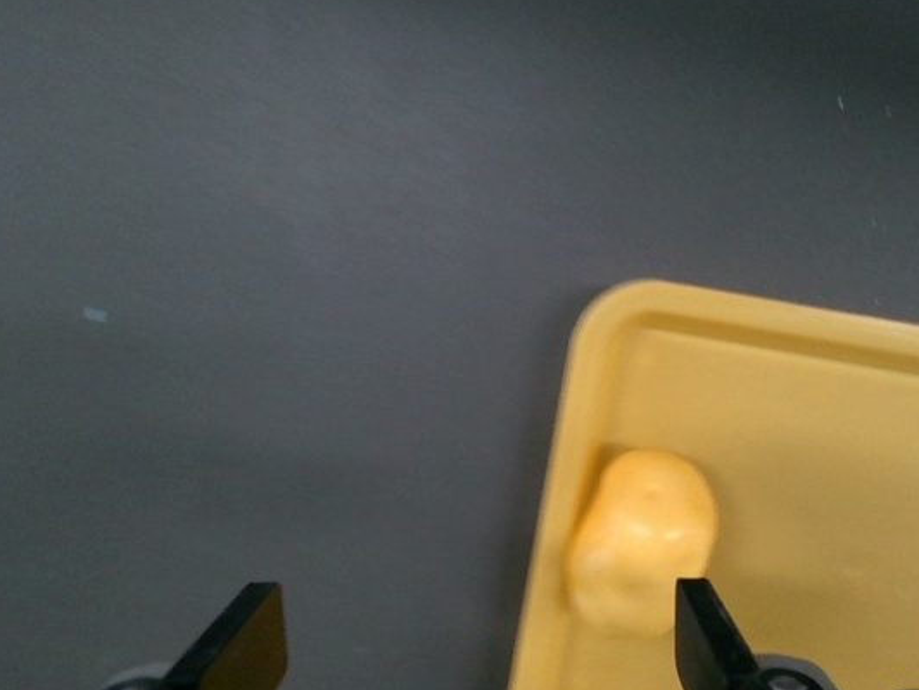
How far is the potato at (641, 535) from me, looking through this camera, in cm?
31.1 cm
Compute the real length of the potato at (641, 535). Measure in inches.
3.7 in
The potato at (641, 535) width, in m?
0.064 m
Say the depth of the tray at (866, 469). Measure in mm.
342 mm
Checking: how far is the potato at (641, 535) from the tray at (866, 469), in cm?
12.8 cm
